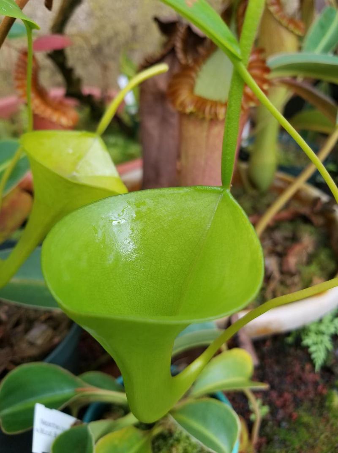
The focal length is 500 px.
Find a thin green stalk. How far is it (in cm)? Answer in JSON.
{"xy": [29, 75], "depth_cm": 22.9}
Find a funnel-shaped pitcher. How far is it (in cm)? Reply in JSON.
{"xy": [152, 279], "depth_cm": 20.7}
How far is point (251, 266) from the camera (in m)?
0.182
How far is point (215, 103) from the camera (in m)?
0.323
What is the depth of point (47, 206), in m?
0.245
